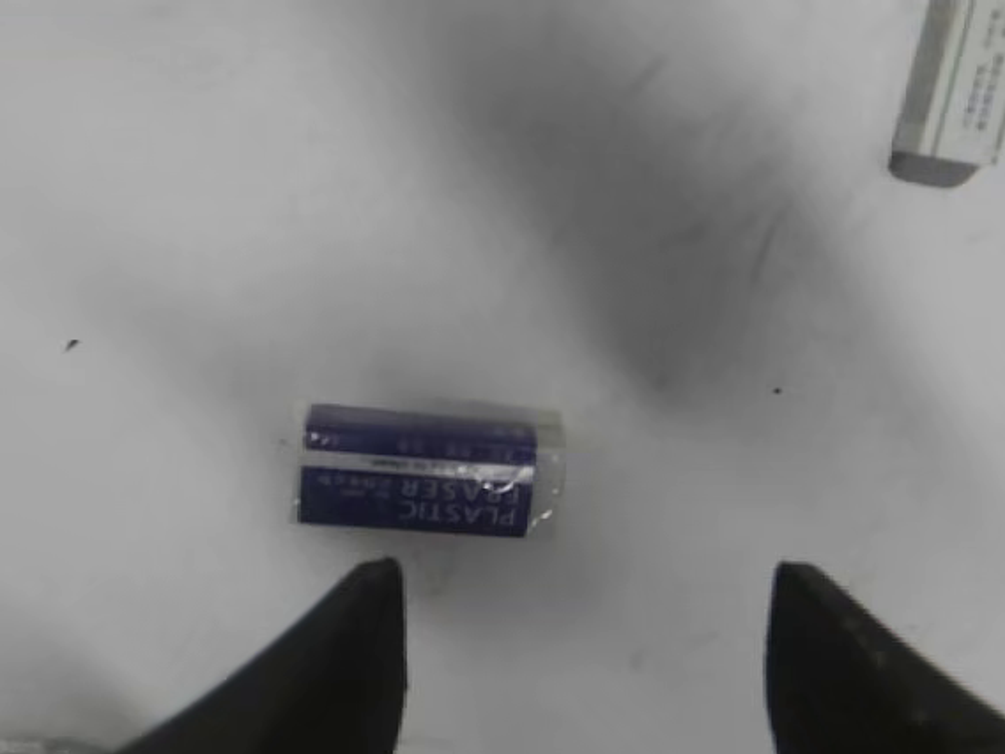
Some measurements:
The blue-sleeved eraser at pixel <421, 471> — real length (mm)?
52

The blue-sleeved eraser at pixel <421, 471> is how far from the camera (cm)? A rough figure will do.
16

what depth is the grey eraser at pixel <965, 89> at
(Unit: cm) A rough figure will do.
16

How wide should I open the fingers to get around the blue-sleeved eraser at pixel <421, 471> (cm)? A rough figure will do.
2

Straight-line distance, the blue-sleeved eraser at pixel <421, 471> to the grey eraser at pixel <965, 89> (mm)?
119

